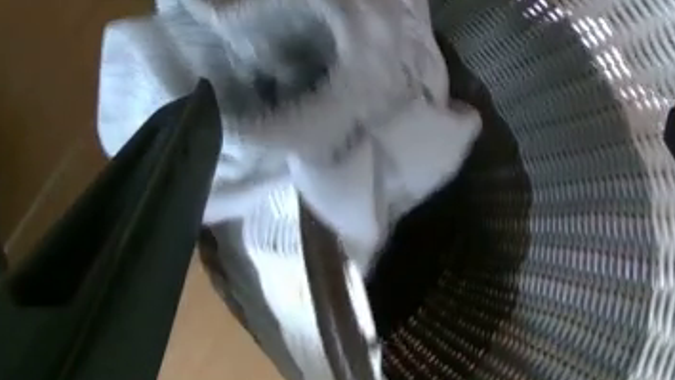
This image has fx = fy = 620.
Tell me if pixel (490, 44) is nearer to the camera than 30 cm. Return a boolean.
false
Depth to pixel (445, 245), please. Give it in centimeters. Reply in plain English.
Pixel (445, 245) has a depth from the camera of 71.5 cm.
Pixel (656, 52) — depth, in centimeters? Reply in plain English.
The estimated depth of pixel (656, 52) from the camera is 42.9 cm.
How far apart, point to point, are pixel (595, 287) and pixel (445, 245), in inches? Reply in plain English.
The vector from pixel (595, 287) to pixel (445, 245) has a length of 7.6 in.
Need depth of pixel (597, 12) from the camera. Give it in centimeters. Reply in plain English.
The camera is separated from pixel (597, 12) by 45.3 cm.
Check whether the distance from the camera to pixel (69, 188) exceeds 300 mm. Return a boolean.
true
